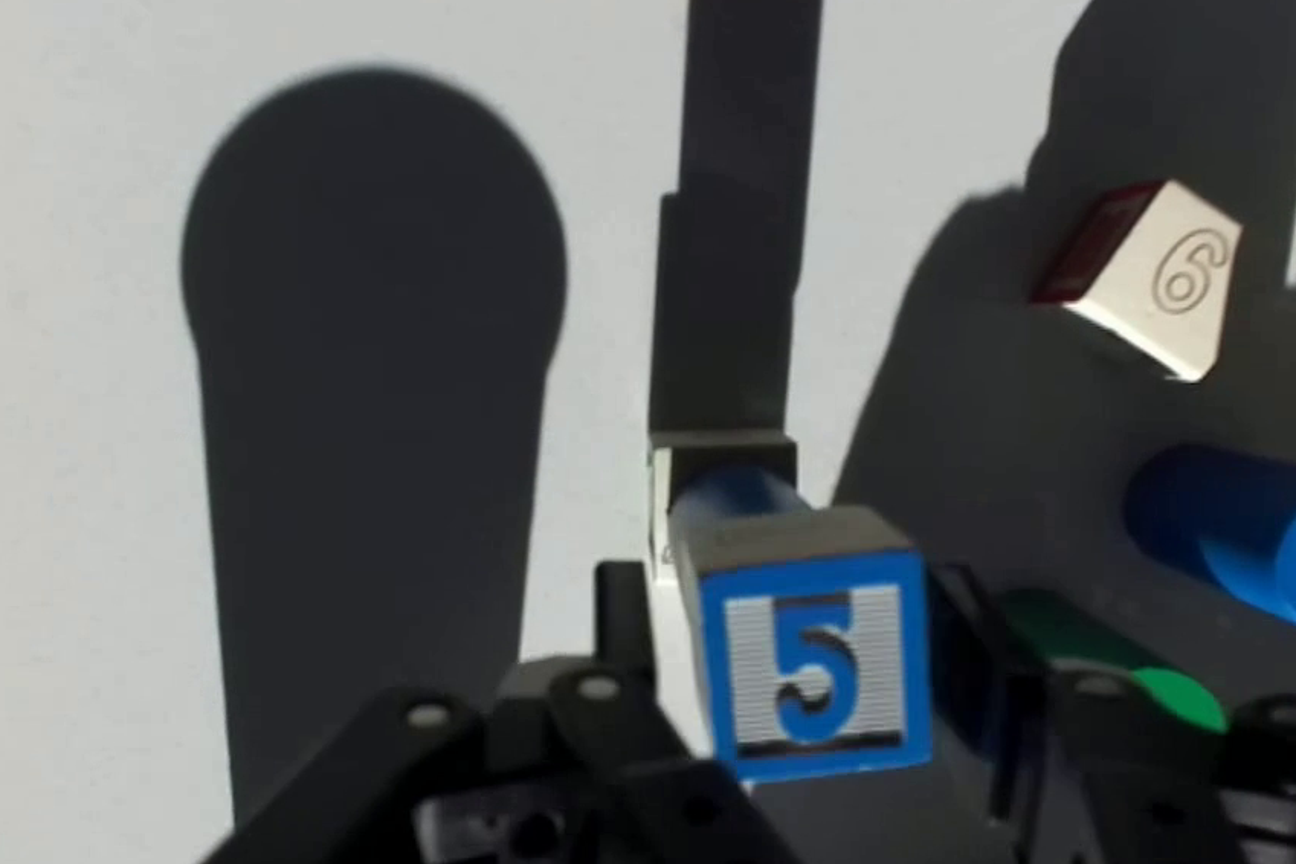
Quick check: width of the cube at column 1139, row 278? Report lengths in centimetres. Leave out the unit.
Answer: 3.4
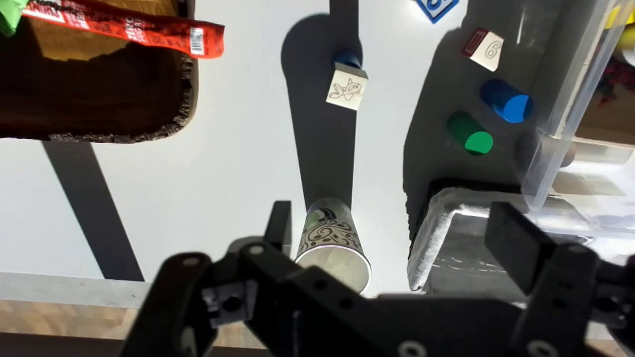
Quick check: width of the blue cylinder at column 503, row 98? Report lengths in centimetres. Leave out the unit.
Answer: 3.1
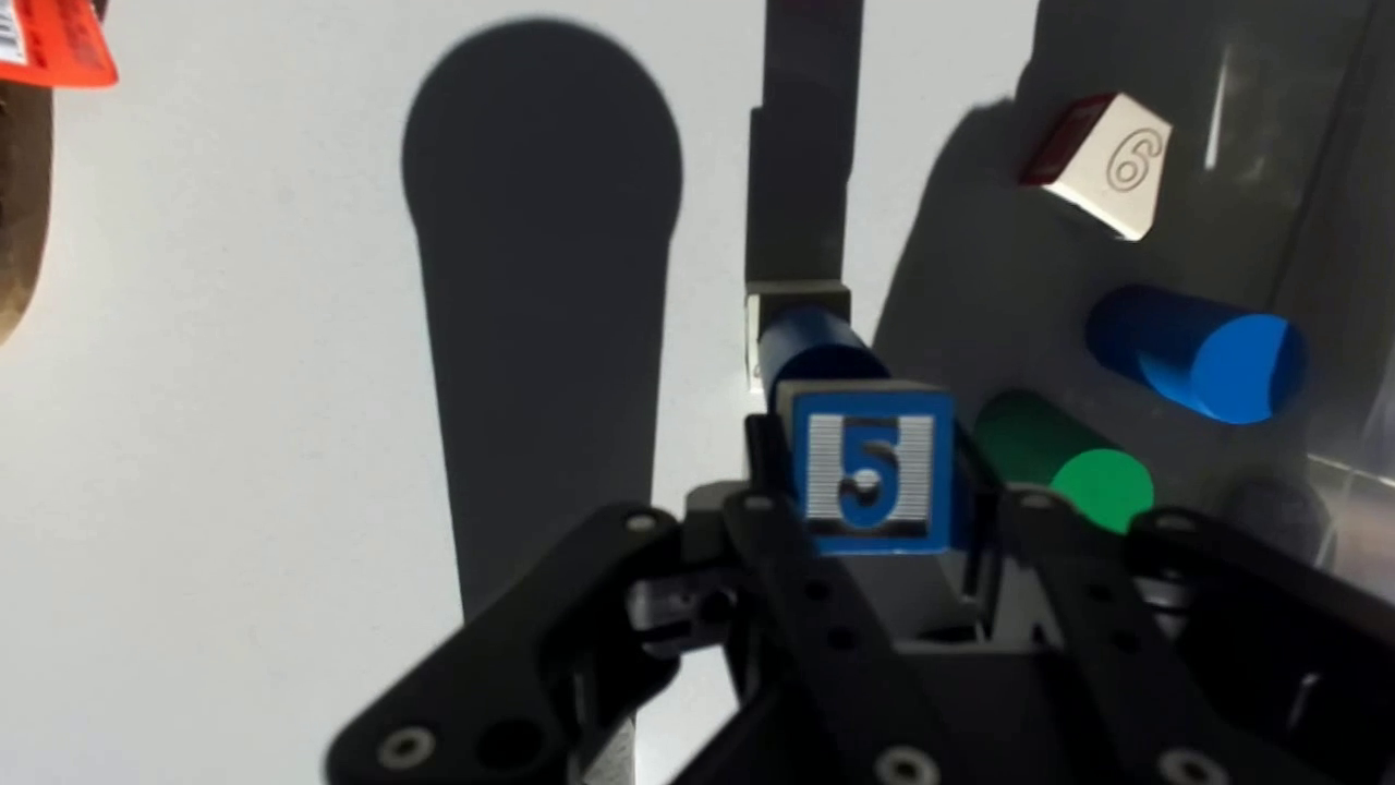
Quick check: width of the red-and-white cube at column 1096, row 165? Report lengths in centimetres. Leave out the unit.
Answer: 3.3
